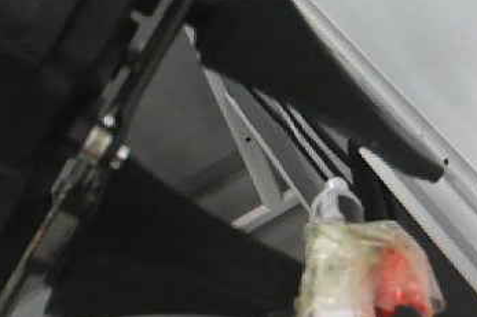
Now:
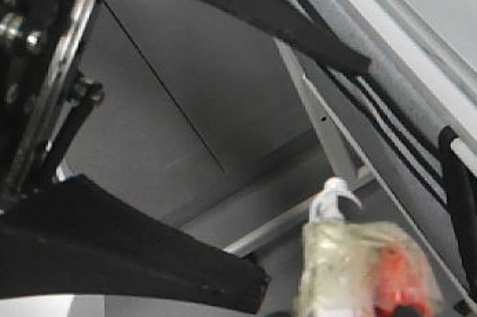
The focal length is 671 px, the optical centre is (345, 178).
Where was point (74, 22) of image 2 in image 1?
moved
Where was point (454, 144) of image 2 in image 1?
[363, 150]
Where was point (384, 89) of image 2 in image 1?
hidden
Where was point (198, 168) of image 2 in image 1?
hidden
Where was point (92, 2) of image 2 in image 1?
moved
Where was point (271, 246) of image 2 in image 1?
hidden
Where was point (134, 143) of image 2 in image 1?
hidden
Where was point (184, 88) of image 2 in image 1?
hidden
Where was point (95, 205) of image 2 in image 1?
moved
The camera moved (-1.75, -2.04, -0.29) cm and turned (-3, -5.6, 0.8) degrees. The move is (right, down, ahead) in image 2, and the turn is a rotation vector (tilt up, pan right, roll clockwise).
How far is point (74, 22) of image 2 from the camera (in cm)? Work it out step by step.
Same point in image 1: it moved, so can't triangulate
Estimated depth ≈ 17.5 cm
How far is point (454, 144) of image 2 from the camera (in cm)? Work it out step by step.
Same point in image 1: (363, 150)
Lens distortion: small
With the camera's turn undone = (363, 150) rotated by (3, 5.6, -0.8) degrees = (429, 114)
Parallax in y = 114 - 144 = -30 px
Pixels from centre = 114 - 178 = -64 px
Depth = (focal length × move down - pixels from centre × move ahead) / parallax = (671 × (-2.04) - (-64) × (-0.29)) / (-30) = (-1368.84 - 18.56) / (-30) = -1387.4 / (-30) = 46.2 cm
